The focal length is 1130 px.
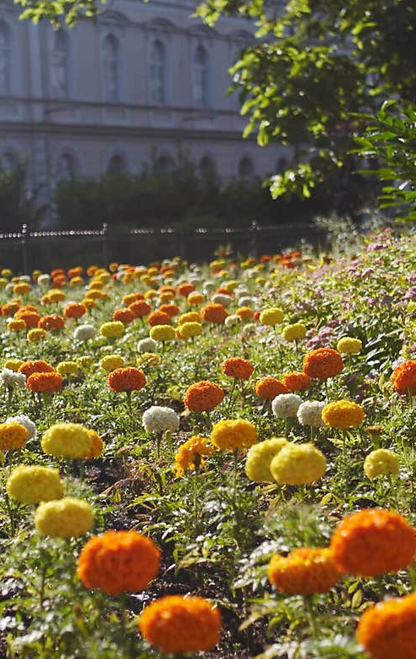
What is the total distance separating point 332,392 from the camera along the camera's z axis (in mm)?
5259

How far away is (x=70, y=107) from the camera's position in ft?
120

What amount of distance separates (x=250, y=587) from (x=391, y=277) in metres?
4.03

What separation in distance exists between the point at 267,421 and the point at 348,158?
10990 mm

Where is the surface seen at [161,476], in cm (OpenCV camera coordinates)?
(-19, 58, 448)

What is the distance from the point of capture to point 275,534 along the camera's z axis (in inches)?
131

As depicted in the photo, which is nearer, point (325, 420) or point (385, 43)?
point (325, 420)

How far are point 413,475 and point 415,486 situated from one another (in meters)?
0.10

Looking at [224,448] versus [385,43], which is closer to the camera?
[224,448]

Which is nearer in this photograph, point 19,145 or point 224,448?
point 224,448

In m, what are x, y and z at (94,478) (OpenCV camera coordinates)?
(-0.55, 0.71, 5.40)

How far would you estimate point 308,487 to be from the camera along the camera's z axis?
422 centimetres

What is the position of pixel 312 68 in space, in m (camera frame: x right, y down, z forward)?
(1.19, -2.99, 13.01)

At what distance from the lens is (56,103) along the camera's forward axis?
3607 centimetres

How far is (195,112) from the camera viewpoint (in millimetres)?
42788

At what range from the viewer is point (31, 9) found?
1431 centimetres

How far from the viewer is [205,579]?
400 centimetres

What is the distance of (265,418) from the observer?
211 inches

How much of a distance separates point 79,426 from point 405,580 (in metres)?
1.11

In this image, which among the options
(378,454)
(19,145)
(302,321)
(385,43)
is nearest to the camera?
(378,454)

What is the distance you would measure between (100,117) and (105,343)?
31.8 m

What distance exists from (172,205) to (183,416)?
19.7m

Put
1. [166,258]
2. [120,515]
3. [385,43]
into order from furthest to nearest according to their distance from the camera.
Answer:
[166,258]
[385,43]
[120,515]
